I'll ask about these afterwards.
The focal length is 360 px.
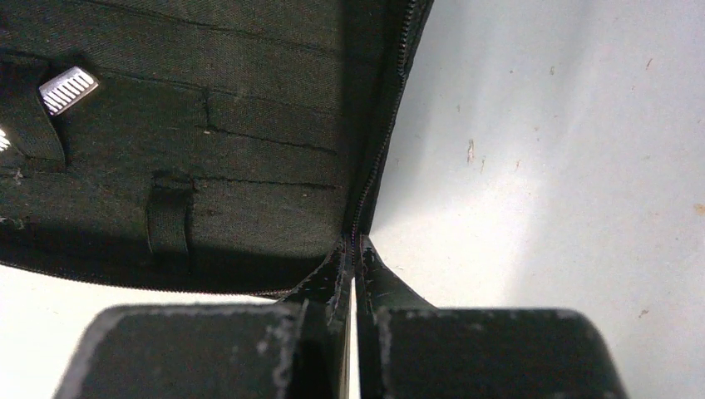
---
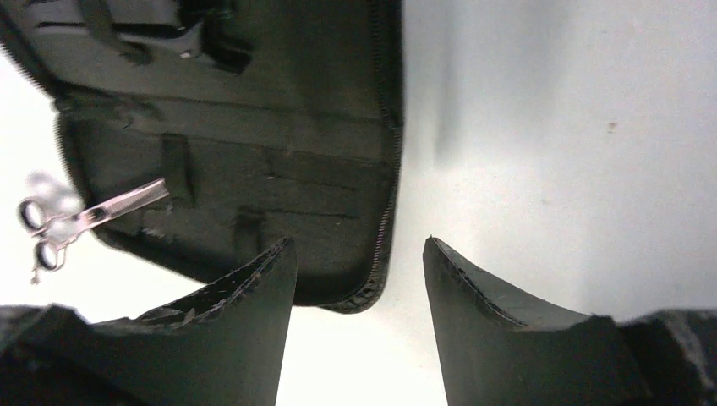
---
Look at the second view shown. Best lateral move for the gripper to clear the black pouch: right.
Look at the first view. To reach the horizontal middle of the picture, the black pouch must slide right.
